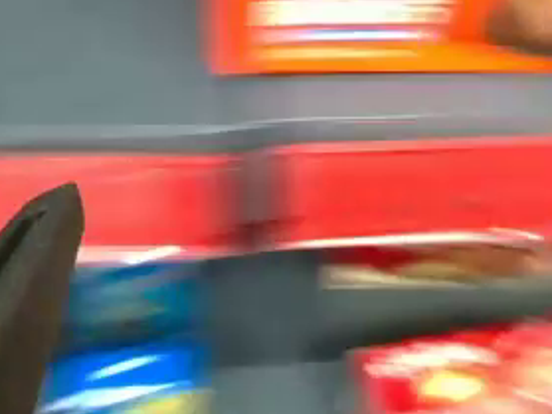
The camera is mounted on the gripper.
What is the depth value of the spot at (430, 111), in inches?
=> 9.4
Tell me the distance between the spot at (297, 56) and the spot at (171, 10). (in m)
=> 0.063
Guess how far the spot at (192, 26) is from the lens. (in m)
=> 0.260
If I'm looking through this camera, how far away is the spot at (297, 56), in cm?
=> 23.6
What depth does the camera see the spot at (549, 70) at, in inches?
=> 9.8
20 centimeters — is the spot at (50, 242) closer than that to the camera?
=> Yep.
